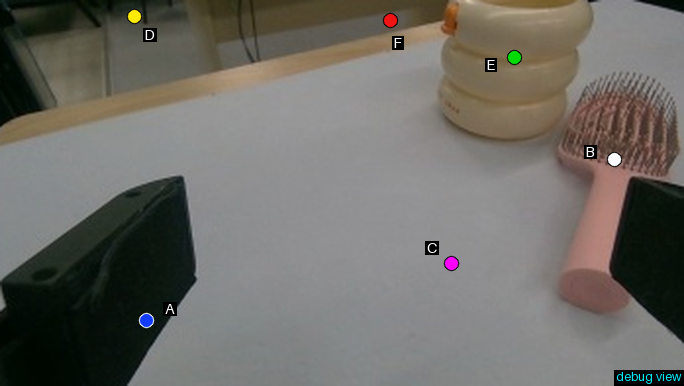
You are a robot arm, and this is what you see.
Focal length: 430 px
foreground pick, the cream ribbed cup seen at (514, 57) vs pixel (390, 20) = cream ribbed cup seen at (514, 57)
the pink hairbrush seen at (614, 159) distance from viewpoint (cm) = 27.3
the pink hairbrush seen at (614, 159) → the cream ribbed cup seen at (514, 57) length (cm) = 9.5
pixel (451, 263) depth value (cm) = 24.2
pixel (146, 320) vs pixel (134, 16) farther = pixel (134, 16)
